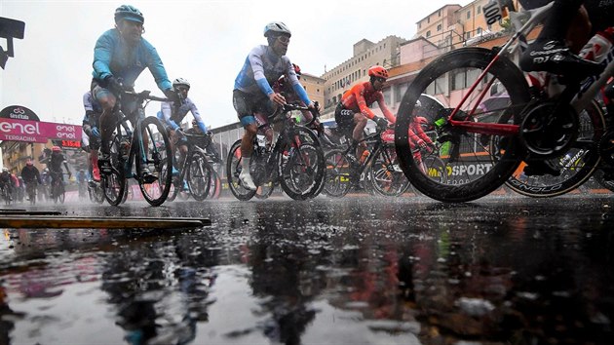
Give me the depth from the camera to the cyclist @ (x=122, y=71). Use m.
The depth of the cyclist @ (x=122, y=71) is 3.275 m.
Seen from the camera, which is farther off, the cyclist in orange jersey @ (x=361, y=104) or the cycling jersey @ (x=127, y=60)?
Comparing the cyclist in orange jersey @ (x=361, y=104) with the cycling jersey @ (x=127, y=60), the object at greater depth is the cyclist in orange jersey.
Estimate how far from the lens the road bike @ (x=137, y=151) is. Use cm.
Measured from the camera, the road bike @ (x=137, y=151) is 311.6 cm away.
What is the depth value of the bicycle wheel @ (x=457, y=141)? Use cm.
From the lens, the bicycle wheel @ (x=457, y=141) is about 196.1 cm away.
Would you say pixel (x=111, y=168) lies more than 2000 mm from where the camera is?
yes
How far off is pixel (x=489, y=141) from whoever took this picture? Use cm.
Looking through the camera, pixel (x=489, y=141) is about 198.9 cm away.
